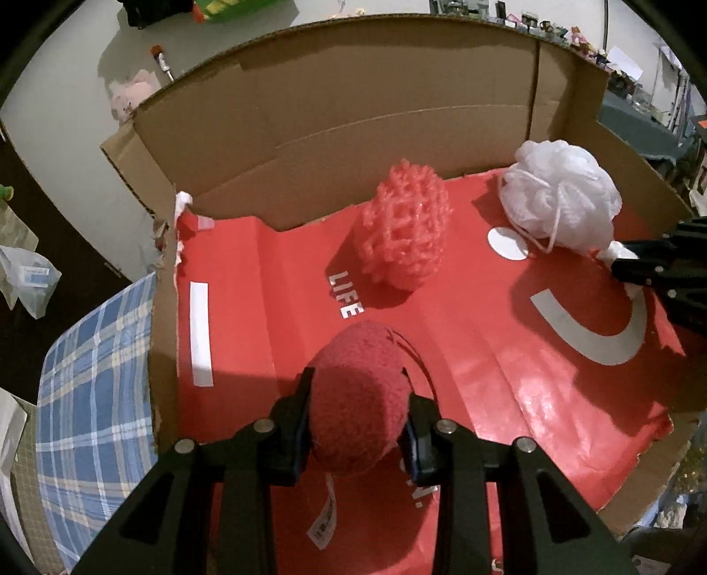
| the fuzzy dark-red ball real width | 1.3 in |
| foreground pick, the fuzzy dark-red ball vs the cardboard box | the fuzzy dark-red ball |
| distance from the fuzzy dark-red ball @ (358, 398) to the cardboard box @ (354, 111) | 6.2 in |
